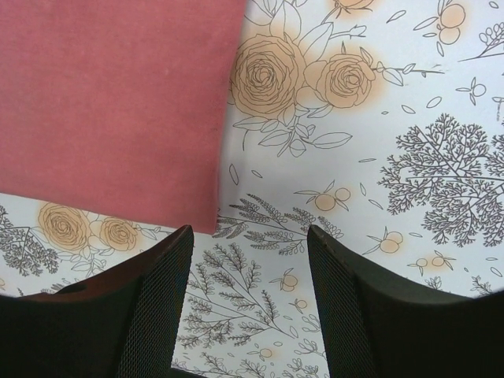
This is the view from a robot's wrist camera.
How far should the end effector advance along its axis to be level with the cloth at (114, 86)?
Answer:
2.3 inches
What's the left-right separation from the fingertips to the cloth at (114, 86)?
Answer:
left 2.7 inches
